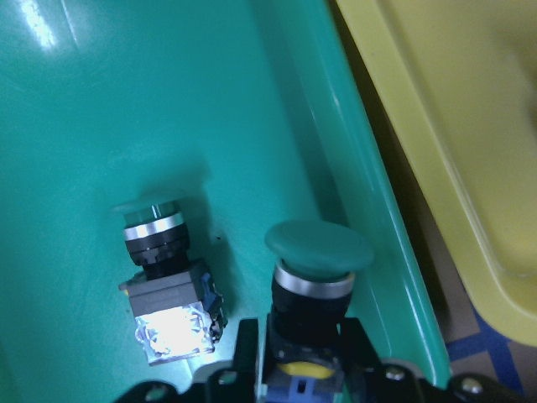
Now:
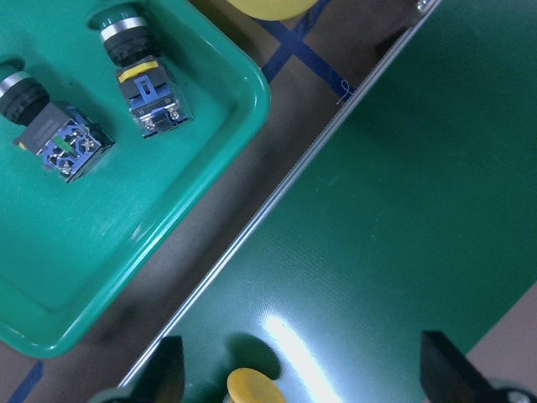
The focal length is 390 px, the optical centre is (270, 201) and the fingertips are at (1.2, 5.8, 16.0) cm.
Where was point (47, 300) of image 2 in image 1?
out of view
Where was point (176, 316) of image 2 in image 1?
out of view
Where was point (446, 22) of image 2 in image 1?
out of view
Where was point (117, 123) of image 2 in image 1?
[241, 300]
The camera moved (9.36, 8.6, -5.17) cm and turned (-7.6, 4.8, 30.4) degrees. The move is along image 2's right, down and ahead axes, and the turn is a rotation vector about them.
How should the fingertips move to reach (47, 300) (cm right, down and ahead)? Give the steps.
Same point in image 1: out of view, so can't triangulate
Depth ≈ 28.6 cm
Right of the camera = (x - centre x) * depth / focal length = (47 - 270) * 28.6 / 390 = -16.4 cm
Down from the camera = (y - centre y) * depth / focal length = (300 - 201) * 28.6 / 390 = 7.3 cm
From the fingertips = (right, down, depth) - fingertips = (-16.4, 7.3, 28.6) - (1.2, 5.8, 16.0) = (-17.6, 1.5, 12.6) cm
Would the fingertips close on that exact spot? no
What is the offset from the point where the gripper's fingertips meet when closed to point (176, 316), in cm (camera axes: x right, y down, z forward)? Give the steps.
Same point in image 1: out of view, so can't triangulate
Depth ≈ 22.8 cm
Right of the camera = (x - centre x) * depth / focal length = (176 - 270) * 22.8 / 390 = -5.5 cm
Down from the camera = (y - centre y) * depth / focal length = (316 - 201) * 22.8 / 390 = 6.7 cm
From the fingertips = (right, down, depth) - fingertips = (-5.5, 6.7, 22.8) - (1.2, 5.8, 16.0) = (-6.7, 0.9, 6.8) cm
Would the fingertips close on that exact spot? no
